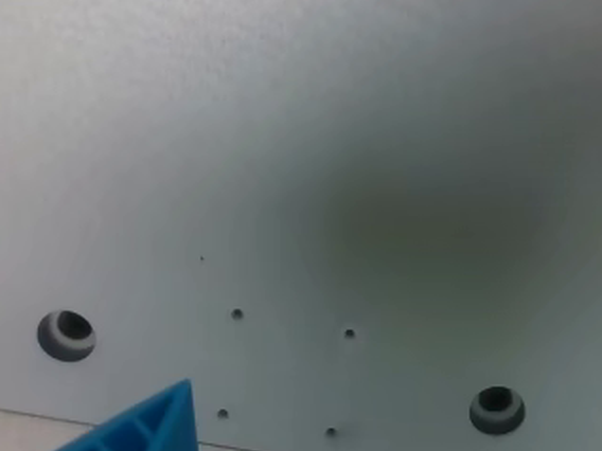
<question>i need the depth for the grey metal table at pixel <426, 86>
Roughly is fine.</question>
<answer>I'd say 333 mm.</answer>
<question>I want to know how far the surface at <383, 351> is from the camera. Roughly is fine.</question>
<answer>Roughly 364 mm.</answer>
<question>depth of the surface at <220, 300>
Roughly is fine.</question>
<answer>I'd estimate 362 mm.</answer>
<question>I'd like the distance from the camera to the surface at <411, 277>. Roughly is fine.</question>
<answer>354 mm from the camera.</answer>
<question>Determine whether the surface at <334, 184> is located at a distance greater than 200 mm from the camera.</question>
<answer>yep</answer>
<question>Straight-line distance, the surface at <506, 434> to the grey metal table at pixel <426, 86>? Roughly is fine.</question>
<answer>It comes to 119 mm.</answer>
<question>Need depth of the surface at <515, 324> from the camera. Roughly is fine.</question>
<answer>Approximately 357 mm.</answer>
